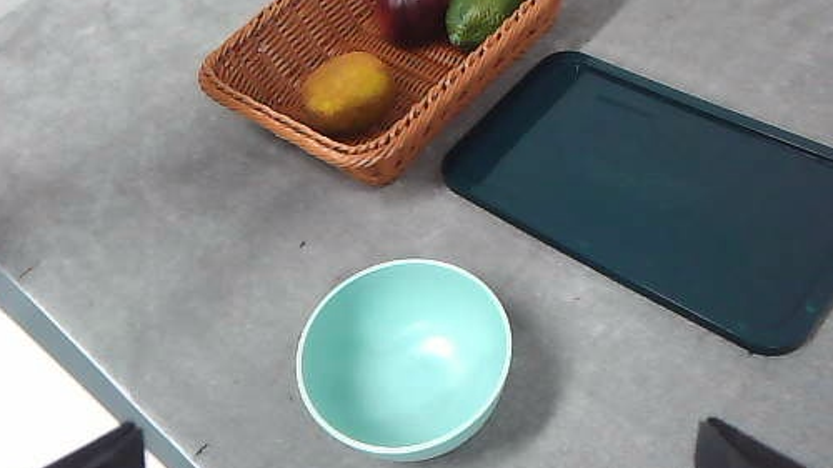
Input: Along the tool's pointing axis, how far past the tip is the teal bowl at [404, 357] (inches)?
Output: Looking down the gripper's axis, the fingertips are behind the teal bowl at [404, 357] by 12 in.
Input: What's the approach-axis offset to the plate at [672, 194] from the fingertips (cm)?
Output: The along-axis distance from the fingertips to the plate at [672, 194] works out to 38 cm.
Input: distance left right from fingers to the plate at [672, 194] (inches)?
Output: To line the gripper up with the plate at [672, 194], it needs to move 7 in to the right.
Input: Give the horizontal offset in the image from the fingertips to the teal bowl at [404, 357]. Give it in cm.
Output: With respect to the gripper tips, the lateral displacement of the teal bowl at [404, 357] is 1 cm to the left.
